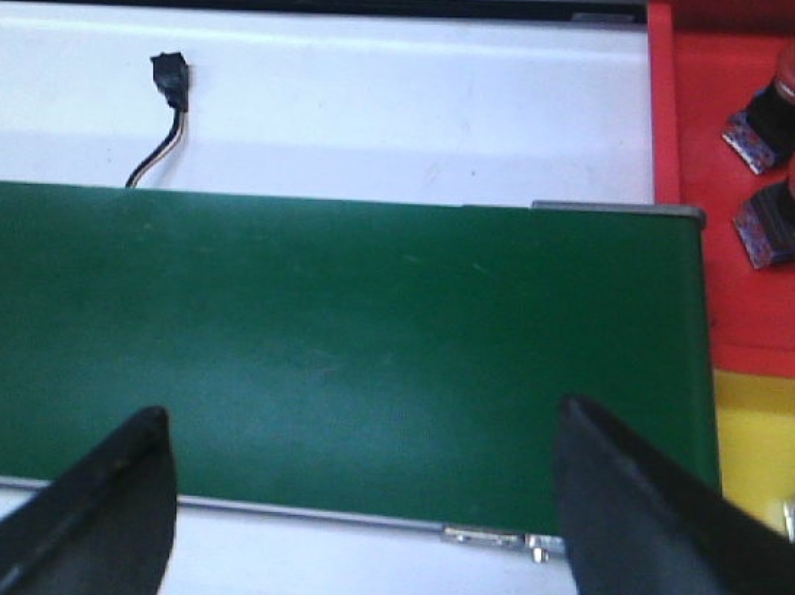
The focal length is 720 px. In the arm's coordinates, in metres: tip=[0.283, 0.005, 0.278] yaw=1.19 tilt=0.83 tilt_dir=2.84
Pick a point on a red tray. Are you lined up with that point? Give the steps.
Red tray: at (718, 29)
Spot straight below the gripper: (428, 567)
Error right in the image ≈ 0.198 m
Error up in the image ≈ 0.302 m
Image right, in the arm's axes = (cos(yaw), sin(yaw)) = (cos(1.19), sin(1.19)) = (0.372, 0.928)
Image up, in the arm's axes = (-sin(yaw), cos(yaw)) = (-0.928, 0.372)
Move = error right × image right + error up × image up = 0.198 × (0.372, 0.928) + 0.302 × (-0.928, 0.372) = (-0.207, 0.296) m
New position = tip + move = (0.283, 0.005) + (-0.207, 0.296) = (0.076, 0.301) m
Distance to move = √((-0.207)² + 0.296²) = 0.361 m
Lined up (within 0.02 m)? 0.361 ≥ 0.02, so no
